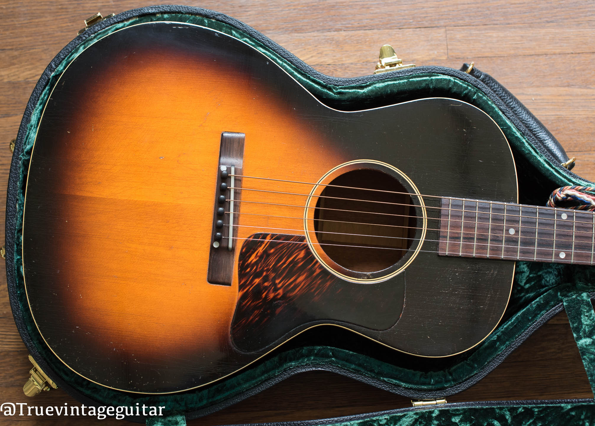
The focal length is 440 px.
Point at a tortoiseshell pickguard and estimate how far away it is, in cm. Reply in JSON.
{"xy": [300, 294], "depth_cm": 42.6}
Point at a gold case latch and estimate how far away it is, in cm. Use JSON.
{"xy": [37, 381], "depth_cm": 43.4}
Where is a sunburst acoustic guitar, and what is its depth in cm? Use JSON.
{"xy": [259, 214], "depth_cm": 42.1}
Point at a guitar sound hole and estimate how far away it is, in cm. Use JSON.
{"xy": [365, 220], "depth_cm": 49.1}
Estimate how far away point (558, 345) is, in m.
0.518
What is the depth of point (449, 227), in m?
0.433
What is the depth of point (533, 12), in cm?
54.1
